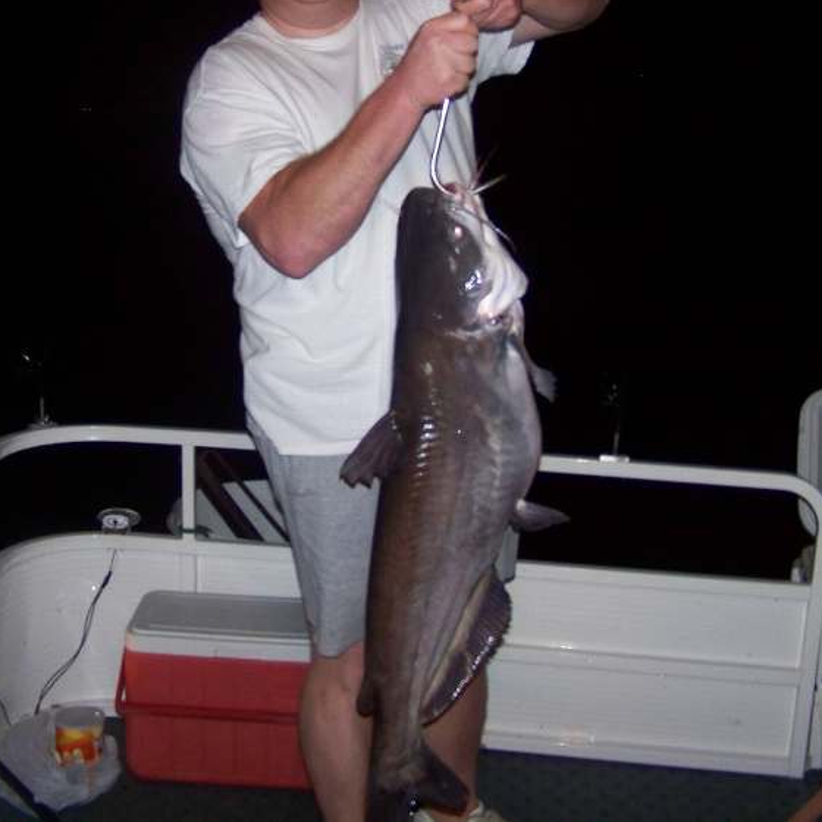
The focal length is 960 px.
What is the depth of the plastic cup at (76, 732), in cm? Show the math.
Endpoints: (79, 705), (79, 766)
Real size ≈ 20.3 cm
Size in the image = 766 - 705 = 61 px
Distance from the camera = focal length * real size / size in the image = 960 * 20.3 / 61 = 319.5 cm
